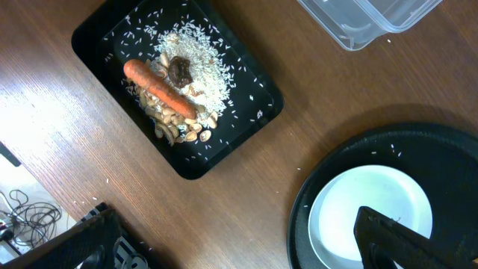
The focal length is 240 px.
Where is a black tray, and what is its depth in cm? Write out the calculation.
Position in the image: (95, 42)
Opposite edges: (127, 113), (227, 27)
Apparent size = sqrt((227 - 127)^2 + (113 - 27)^2) = 132 px
Physical size ≈ 19.2 cm
Distance from the camera = focal length * physical size / apparent size = 240 * 19.2 / 132 = 34.9 cm
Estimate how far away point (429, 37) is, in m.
0.358
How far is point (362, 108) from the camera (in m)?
0.371
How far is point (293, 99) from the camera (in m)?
0.372
